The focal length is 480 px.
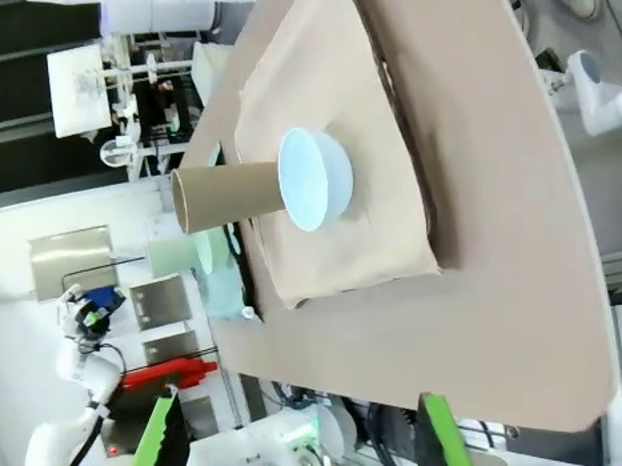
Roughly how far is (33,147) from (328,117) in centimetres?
453.5

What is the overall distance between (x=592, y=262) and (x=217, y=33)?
341.5 cm

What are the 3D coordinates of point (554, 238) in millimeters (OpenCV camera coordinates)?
(174, 1, 317)

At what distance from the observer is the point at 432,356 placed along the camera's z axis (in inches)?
18.41

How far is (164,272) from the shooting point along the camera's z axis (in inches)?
42.13

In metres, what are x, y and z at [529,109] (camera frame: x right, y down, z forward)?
(0.156, -0.090, 0.317)

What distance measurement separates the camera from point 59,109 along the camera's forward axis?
3000mm

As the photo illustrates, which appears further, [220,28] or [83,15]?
[83,15]

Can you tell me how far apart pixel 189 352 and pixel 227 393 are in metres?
0.561

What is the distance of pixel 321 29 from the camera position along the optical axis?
19.66 inches

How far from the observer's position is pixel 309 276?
25.69 inches

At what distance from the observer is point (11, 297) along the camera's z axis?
382.8 centimetres

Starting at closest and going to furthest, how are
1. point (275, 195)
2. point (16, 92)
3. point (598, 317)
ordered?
point (598, 317), point (275, 195), point (16, 92)

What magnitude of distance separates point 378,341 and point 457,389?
13.7cm

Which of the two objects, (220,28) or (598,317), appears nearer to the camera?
(598,317)

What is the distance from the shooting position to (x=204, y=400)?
449.1 centimetres

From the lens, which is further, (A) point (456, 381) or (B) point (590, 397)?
(A) point (456, 381)

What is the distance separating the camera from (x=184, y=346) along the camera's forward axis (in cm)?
453.7

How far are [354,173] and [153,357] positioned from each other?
4351 mm

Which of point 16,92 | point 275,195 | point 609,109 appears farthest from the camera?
point 16,92

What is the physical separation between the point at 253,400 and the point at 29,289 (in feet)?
7.884

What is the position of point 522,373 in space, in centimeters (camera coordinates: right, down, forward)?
(17.4, 11.1, 35.9)

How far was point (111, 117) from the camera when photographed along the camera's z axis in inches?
125.95
